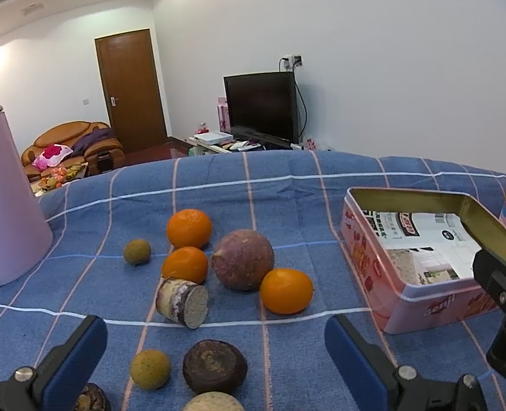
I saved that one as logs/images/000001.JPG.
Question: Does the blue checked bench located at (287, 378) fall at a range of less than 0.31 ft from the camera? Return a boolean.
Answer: False

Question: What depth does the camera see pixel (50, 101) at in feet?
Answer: 9.4 ft

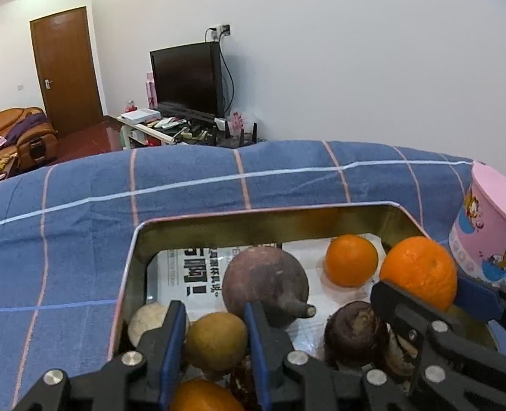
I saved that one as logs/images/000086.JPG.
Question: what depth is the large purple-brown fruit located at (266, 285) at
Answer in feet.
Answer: 0.4 ft

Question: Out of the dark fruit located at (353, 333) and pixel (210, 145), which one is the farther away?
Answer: Pixel (210, 145)

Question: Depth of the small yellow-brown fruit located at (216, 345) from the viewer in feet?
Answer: 0.3 ft

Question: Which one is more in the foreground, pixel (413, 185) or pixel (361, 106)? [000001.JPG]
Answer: Pixel (413, 185)

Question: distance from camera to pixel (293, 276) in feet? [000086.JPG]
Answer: 0.4 ft

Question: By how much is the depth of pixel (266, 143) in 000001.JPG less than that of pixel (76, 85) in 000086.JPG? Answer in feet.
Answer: 4.4 ft

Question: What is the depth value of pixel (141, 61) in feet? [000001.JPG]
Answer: 11.6 ft

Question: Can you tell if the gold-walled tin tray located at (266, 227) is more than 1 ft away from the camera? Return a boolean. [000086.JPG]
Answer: False

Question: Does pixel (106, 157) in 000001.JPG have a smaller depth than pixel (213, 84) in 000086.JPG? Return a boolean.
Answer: False

